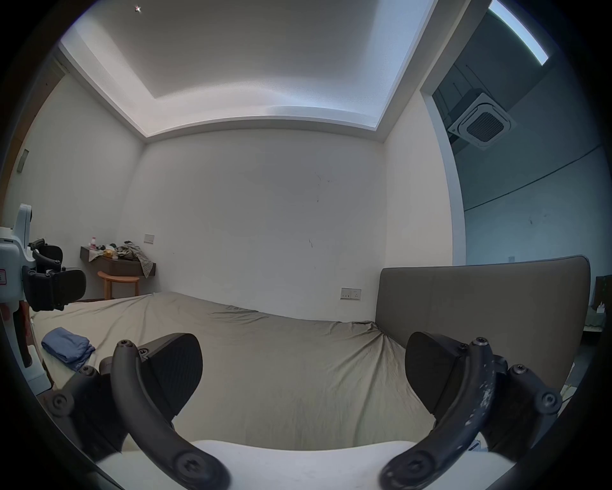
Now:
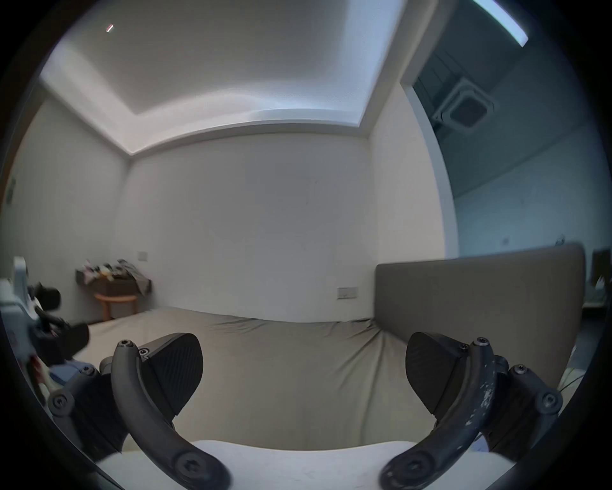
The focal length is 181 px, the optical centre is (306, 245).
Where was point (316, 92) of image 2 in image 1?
[336, 92]
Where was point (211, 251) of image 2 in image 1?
[218, 240]
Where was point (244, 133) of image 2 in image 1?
[261, 127]
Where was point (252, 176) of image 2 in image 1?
[266, 169]
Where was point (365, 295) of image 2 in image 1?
[368, 298]
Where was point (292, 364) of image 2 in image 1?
[291, 359]
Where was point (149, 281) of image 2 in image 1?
[154, 265]
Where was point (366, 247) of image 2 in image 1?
[373, 250]
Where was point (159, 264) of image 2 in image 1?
[165, 249]
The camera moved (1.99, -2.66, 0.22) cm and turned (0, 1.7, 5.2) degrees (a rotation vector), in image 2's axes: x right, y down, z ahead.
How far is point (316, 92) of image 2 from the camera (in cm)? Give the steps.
Match in image 1: (336, 92)
Lens distortion: too large to triangulate
Estimated depth ≈ 154.0 cm
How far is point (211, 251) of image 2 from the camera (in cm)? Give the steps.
Match in image 1: (218, 240)
Lens distortion: too large to triangulate
Estimated depth ≈ 152.4 cm
